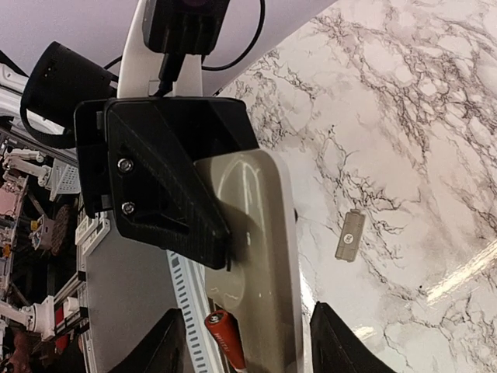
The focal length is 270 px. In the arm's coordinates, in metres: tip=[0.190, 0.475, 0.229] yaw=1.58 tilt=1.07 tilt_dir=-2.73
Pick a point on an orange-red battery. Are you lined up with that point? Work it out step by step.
Orange-red battery: at (220, 322)
Where the gripper would land if it went straight down: (248, 318)
Error right in the picture: about -0.007 m
Error up in the picture: about -0.002 m
Picture right, in the arm's axes = (cos(yaw), sin(yaw)) = (cos(1.58), sin(1.58)) = (-0.009, 1.000)
Picture up, in the arm's axes = (-sin(yaw), cos(yaw)) = (-1.000, -0.009)
Move = error right * picture right + error up * picture up = -0.007 * (-0.009, 1.000) + (-0.002) * (-1.000, -0.009) = (0.002, -0.007) m
Goal = tip + move = (0.190, 0.475) + (0.002, -0.007) = (0.192, 0.468) m
Length of the move = sqrt(0.002^2 + (-0.007)^2) = 0.007 m
Lined up (within 0.02 m)? 0.007 < 0.02, so yes
